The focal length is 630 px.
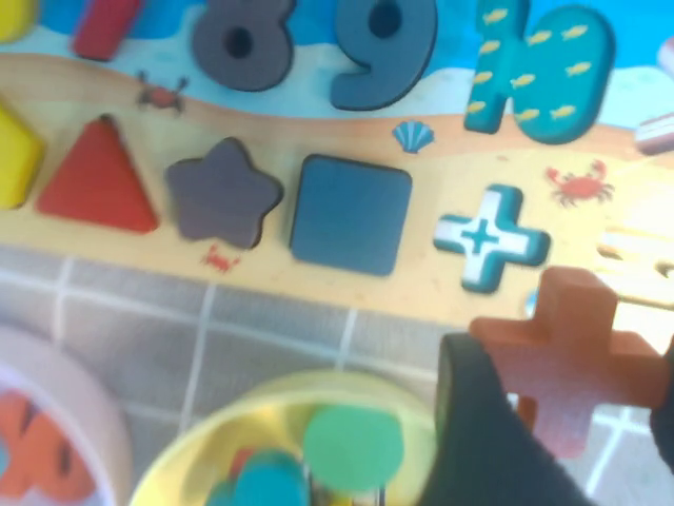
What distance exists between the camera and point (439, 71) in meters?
0.188

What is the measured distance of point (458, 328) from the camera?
0.689ft

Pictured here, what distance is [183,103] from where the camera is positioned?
19.4 cm

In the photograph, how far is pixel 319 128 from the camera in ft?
0.635

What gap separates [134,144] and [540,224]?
0.128 metres

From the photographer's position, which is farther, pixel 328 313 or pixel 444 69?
pixel 328 313

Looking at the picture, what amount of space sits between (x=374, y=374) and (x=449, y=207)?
2.47 inches

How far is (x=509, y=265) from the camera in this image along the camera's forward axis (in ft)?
0.663

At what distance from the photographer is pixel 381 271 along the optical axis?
0.646 feet

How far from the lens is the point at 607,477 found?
0.730ft

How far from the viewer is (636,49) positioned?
0.183 meters

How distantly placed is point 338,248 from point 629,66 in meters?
0.099

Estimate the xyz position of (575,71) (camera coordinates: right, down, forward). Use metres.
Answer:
(0.071, -0.055, 0.186)

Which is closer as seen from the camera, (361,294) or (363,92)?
(363,92)

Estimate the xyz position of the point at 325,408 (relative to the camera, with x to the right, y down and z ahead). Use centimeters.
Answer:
(-0.1, 4.9, 20.9)

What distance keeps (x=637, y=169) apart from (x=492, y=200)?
0.043m

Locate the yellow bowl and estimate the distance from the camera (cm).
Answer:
[211, 449], 22.3 cm
